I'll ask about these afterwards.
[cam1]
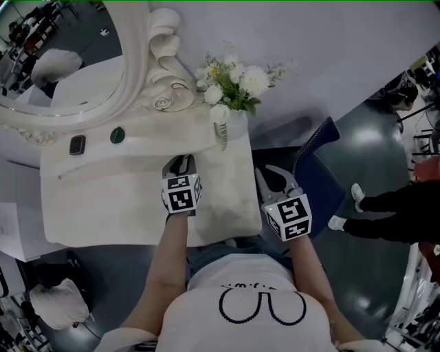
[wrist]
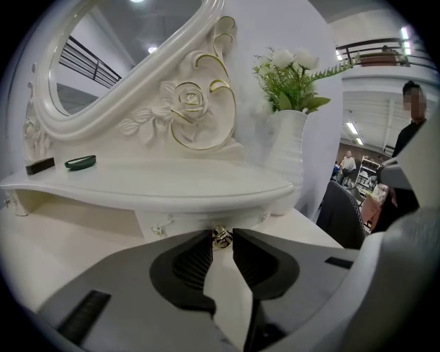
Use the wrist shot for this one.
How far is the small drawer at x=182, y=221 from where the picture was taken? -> About 9.9 centimetres
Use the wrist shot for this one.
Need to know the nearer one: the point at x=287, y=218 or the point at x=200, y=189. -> The point at x=200, y=189
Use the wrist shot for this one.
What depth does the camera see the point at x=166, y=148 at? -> About 17.5 centimetres
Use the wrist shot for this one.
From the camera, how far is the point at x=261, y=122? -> About 24.1 centimetres
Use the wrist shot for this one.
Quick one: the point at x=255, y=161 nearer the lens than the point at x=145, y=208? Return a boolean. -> False
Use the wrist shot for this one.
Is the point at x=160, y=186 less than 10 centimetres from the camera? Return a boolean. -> True
